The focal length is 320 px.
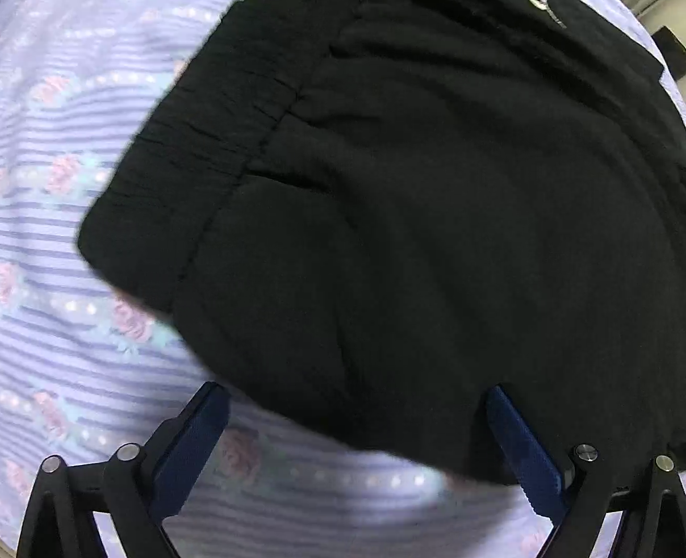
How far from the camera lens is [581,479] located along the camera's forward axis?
50mm

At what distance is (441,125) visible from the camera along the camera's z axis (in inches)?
4.36

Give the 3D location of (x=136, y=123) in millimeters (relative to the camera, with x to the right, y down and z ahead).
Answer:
(-82, -63, 97)

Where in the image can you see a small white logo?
(545,7)

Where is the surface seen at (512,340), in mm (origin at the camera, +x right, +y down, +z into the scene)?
(61, 22, 102)

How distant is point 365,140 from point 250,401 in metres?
0.10

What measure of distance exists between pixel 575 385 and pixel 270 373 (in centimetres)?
12.0

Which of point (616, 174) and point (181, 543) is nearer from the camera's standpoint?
point (181, 543)

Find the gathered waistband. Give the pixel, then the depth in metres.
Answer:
(195, 150), 0.094 metres

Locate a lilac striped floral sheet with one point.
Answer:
(49,254)

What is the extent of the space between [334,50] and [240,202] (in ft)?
0.25

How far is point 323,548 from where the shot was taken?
9.0 cm

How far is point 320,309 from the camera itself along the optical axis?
0.317 feet

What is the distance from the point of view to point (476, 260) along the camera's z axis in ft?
0.34

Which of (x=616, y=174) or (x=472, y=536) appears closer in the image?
(x=472, y=536)

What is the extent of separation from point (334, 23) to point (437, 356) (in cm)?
13.7

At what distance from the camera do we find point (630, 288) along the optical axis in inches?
4.49

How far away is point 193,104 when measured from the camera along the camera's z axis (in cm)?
9.4

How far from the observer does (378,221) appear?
0.10 metres
